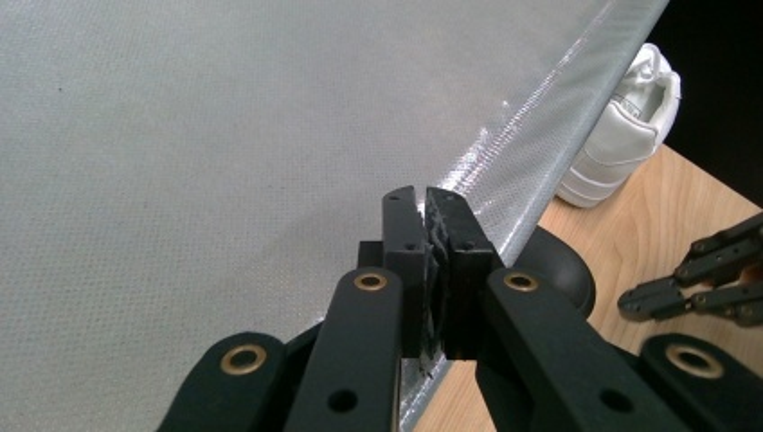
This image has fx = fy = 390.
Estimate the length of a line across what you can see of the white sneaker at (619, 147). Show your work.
Real size ≈ 16.9 cm
Edges: (585, 205), (668, 67)
Apparent size = √((668 - 585)² + (205 - 67)²) = 161 px
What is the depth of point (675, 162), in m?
0.474
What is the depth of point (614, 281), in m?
0.363
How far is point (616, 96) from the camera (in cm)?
40.8
